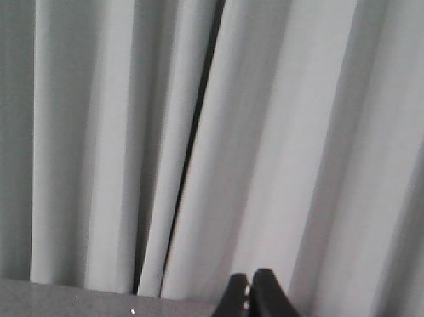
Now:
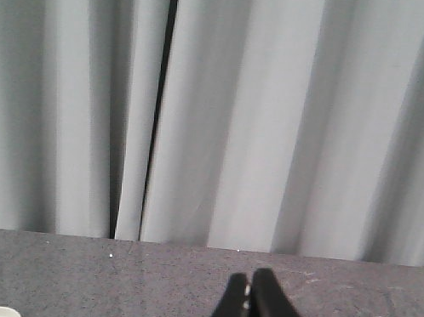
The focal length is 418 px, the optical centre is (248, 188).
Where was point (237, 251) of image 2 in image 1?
hidden
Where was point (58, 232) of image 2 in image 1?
[86, 288]
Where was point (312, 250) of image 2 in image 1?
[324, 311]
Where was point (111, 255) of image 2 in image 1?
[133, 311]
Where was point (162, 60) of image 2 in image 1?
[186, 136]
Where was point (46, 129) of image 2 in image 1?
[82, 193]
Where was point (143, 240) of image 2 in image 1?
[163, 297]
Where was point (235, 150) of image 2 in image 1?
[251, 213]
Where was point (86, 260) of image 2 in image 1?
[110, 315]
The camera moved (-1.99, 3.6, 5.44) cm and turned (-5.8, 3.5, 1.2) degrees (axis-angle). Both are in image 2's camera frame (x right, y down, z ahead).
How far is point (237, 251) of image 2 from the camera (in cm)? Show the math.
In image 1: hidden, so can't triangulate
Depth ≈ 75.0 cm
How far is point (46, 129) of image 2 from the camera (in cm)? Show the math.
In image 1: (82, 193)
Lens distortion: small
Without the rotation = (82, 193) rotated by (5.8, -3.5, -1.2) degrees = (51, 154)
Parallax in y = 154 - 129 = 25 px
Pixels from centre = 154 - 188 = -34 px
Depth = (focal length * move down - pixels from centre * move ahead) / parallax = (418 * 3.6 - (-34) * 5.44) / 25 = (1504.8 - (-184.96)) / 25 = 1689.76 / 25 = 67.6 cm
